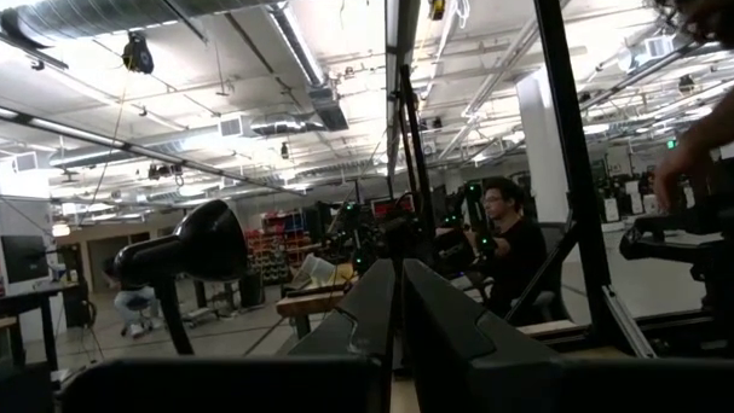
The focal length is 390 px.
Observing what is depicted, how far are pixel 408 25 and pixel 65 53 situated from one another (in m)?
3.045

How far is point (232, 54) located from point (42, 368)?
323.5 centimetres

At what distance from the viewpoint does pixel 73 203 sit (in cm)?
518.5

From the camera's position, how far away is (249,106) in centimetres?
525.4

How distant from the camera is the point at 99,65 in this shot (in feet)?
12.233

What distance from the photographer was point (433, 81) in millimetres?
5247

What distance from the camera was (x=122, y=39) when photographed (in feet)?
11.331

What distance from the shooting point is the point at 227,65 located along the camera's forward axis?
4.209 m

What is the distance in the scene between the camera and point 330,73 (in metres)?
4.562

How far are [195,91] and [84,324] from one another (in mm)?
3139

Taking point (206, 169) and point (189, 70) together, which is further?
point (206, 169)

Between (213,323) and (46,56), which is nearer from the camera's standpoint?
(46,56)

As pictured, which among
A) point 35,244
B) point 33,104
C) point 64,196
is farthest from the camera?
point 64,196

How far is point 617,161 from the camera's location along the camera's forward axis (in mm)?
5388

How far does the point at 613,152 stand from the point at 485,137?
174.2cm

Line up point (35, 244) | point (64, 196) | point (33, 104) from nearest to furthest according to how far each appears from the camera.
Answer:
1. point (35, 244)
2. point (33, 104)
3. point (64, 196)

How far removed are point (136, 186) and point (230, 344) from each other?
2.903 m

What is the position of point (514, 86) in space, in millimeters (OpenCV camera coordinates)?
(2047, -1670, 5436)

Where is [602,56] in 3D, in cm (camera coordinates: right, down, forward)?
(288.4, -184.2, 476.4)

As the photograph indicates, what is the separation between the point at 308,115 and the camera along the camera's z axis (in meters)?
5.518

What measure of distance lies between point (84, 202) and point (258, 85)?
2907 millimetres

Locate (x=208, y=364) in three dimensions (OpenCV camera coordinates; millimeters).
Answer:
(-15, 15, 37)

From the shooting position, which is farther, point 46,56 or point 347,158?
point 347,158
